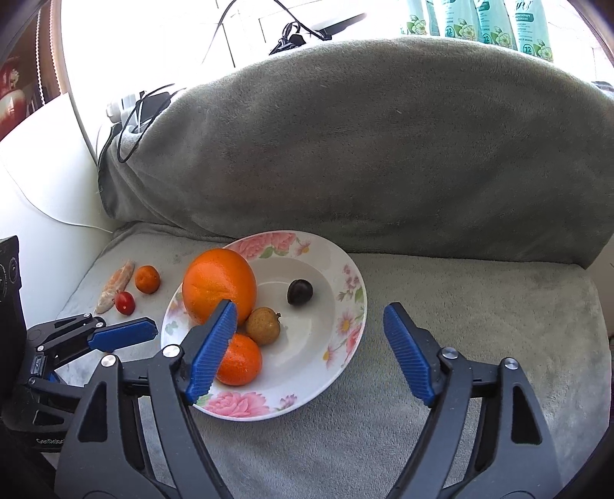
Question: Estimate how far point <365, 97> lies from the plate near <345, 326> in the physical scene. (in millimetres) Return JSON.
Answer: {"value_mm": 158}

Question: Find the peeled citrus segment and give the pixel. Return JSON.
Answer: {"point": null}

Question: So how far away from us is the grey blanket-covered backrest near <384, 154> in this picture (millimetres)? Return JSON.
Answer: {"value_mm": 161}

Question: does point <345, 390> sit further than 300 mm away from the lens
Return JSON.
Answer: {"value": false}

